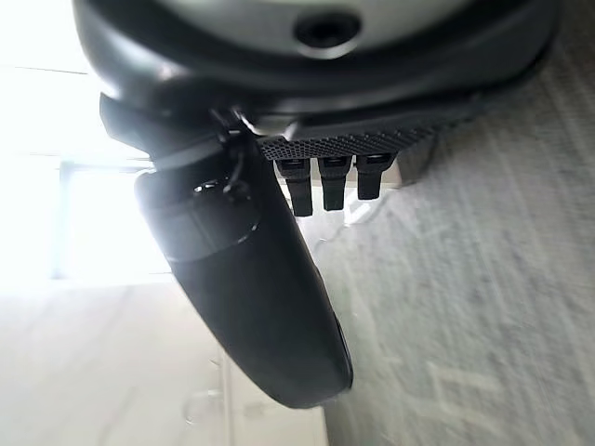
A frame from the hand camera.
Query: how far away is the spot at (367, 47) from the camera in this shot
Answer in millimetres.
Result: ~47 millimetres
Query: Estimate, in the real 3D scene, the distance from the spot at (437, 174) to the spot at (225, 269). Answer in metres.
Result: ~0.996 metres
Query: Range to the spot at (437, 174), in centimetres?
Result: ~91.8 centimetres
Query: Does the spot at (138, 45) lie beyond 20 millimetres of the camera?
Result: yes
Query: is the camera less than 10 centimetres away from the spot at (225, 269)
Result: yes
